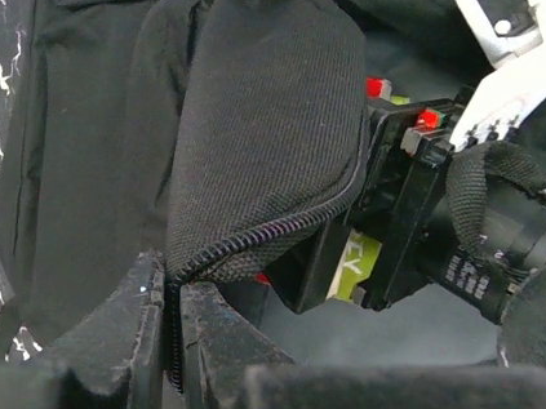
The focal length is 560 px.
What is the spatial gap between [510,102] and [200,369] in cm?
19.0

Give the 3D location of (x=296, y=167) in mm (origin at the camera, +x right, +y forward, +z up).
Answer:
(6, 151, 10)

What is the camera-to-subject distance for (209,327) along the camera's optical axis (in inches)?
3.56

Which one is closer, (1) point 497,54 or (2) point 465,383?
(2) point 465,383

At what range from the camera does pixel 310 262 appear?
0.246m

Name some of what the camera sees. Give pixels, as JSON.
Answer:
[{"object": "bag", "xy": [109, 102]}]

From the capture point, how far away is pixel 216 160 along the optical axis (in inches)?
5.92

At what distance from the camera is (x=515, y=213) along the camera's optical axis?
228 millimetres

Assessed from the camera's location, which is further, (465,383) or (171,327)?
(171,327)

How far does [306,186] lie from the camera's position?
149 millimetres

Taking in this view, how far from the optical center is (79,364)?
7.2 centimetres

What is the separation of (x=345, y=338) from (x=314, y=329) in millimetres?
20

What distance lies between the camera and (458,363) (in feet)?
1.174

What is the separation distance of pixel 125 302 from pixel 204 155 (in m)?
0.060

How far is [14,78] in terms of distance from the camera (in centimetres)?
48.9

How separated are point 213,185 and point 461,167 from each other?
0.397ft

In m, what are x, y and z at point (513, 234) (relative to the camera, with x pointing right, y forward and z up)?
(0.089, 0.226, -0.011)

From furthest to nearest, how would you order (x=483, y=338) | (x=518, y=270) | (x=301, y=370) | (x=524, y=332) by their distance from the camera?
(x=483, y=338) > (x=518, y=270) > (x=524, y=332) > (x=301, y=370)
